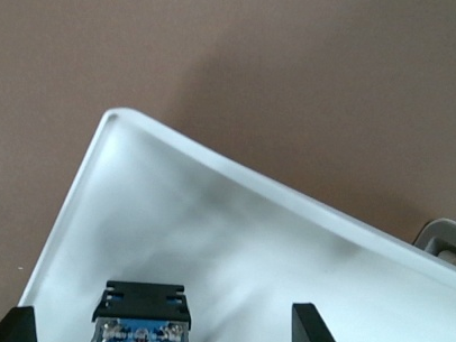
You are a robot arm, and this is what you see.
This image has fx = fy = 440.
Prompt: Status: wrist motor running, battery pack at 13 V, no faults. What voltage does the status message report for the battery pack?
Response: 13 V

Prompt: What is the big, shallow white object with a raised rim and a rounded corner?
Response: A tray

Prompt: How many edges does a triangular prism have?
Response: Nine

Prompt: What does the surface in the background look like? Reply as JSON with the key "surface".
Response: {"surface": "plain brown"}

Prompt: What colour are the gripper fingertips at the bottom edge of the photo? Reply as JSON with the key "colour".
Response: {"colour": "black"}

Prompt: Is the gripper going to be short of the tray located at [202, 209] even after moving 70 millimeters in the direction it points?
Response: No

